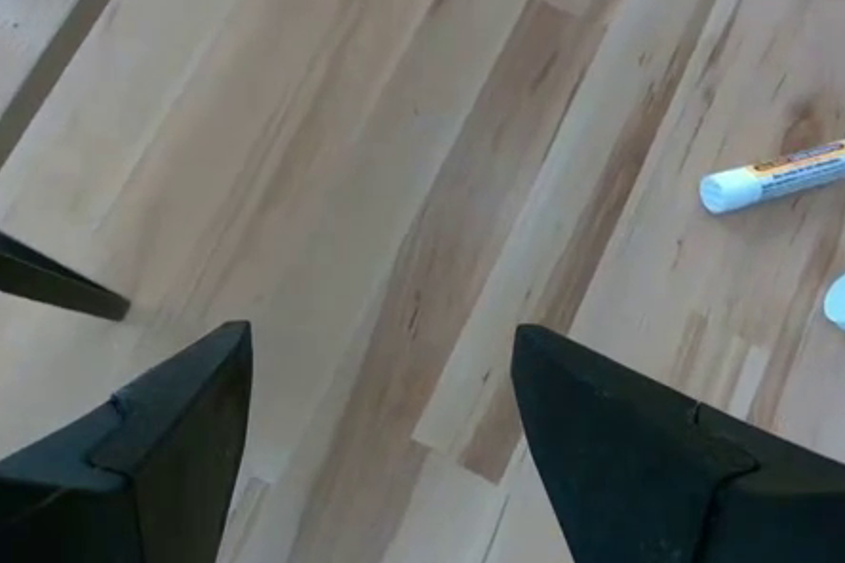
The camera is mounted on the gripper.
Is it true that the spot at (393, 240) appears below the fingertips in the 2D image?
no
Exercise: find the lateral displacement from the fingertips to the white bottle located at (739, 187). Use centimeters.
right: 17.4
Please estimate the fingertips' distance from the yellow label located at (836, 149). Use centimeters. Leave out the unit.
28.9
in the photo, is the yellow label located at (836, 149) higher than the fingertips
yes
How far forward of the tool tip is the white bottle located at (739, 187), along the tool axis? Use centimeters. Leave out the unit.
17.8
